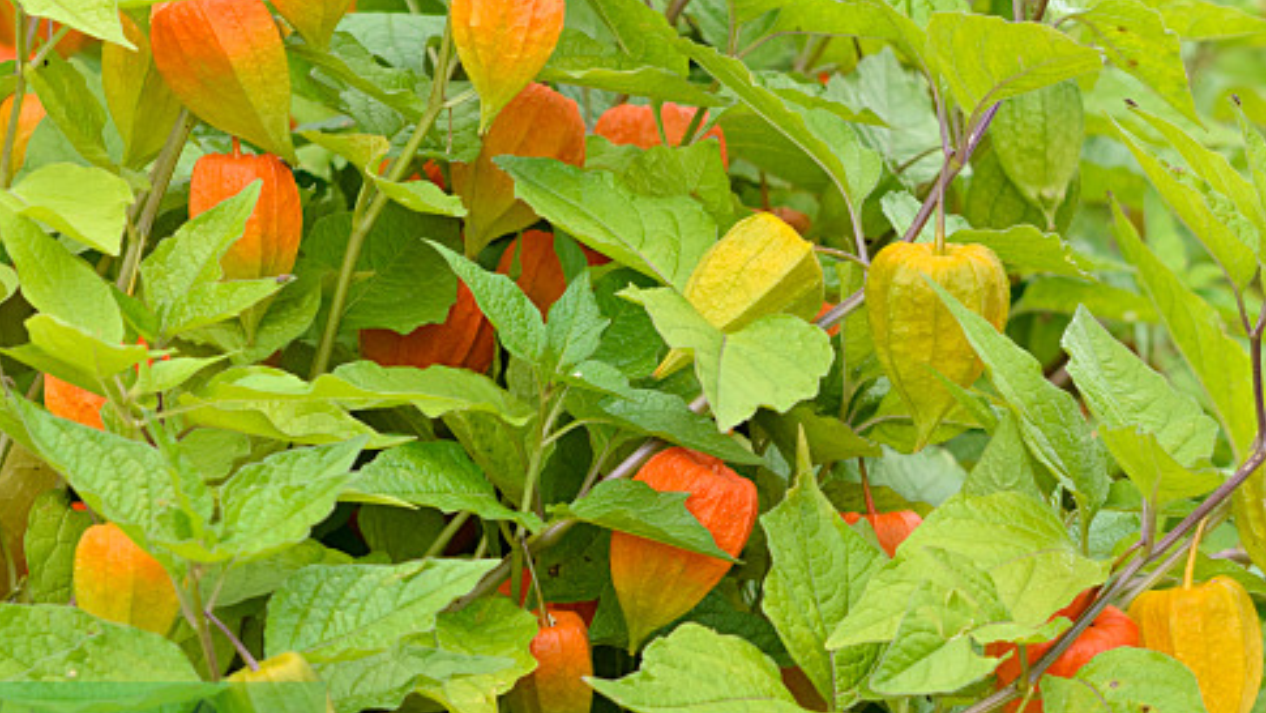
<question>what's the gap in depth from the spot at column 993, row 609 to the spot at column 478, row 246
I need it in cm.</question>
<answer>13.1</answer>
<question>Find the distance between the red-orange lantern husk at column 661, row 562 and the camera. I need it in cm.</question>
<answer>77.9</answer>
<question>Need depth of the spot at column 123, row 638 from the camera. I need it in cm.</question>
<answer>69.4</answer>
<question>Estimate how far the red-orange lantern husk at column 661, row 562 lies from the spot at column 123, row 638 in the physical scene. I need it in cm.</question>
<answer>14.9</answer>
<question>What depth would a depth sensor at the camera report for the spot at column 63, row 641? I need it in cm.</question>
<answer>69.4</answer>
